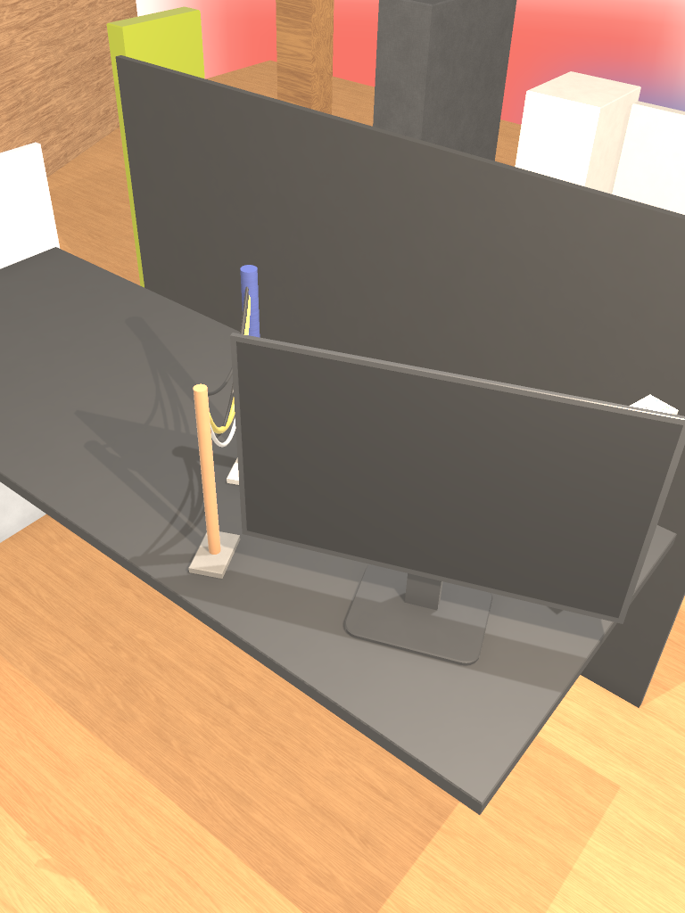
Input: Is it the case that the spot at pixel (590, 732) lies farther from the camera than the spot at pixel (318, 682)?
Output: Yes
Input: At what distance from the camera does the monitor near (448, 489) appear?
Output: About 4.1 feet
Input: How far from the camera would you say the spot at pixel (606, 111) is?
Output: About 12.4 feet
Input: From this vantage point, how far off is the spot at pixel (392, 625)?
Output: About 4.6 feet
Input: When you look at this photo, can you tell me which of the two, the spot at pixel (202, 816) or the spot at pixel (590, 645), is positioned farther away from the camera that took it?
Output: The spot at pixel (202, 816)
